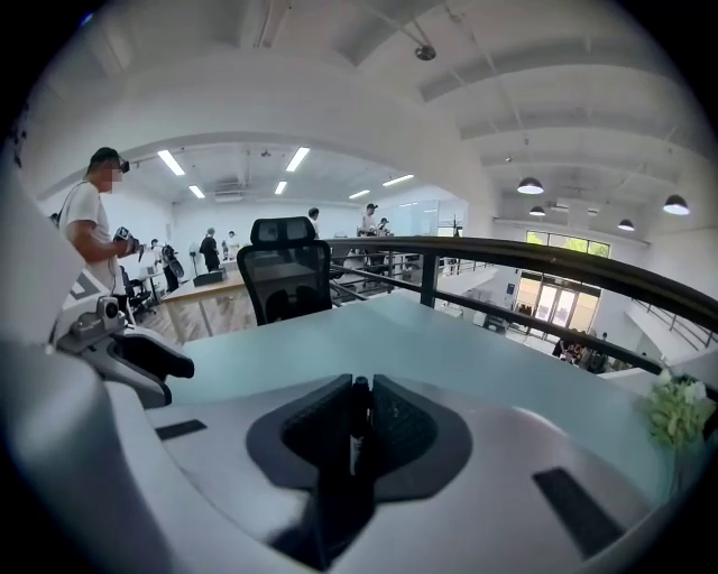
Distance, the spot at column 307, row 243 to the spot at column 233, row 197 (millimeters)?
About 5540 millimeters.
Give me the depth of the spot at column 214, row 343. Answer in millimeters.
Close to 388 millimeters.
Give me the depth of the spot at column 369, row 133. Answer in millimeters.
About 1922 millimeters.
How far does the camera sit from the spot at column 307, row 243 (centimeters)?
Roughly 96.1 centimeters from the viewpoint.
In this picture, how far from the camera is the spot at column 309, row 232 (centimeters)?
I'd estimate 95.9 centimeters.
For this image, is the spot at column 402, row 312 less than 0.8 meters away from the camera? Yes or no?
Yes.
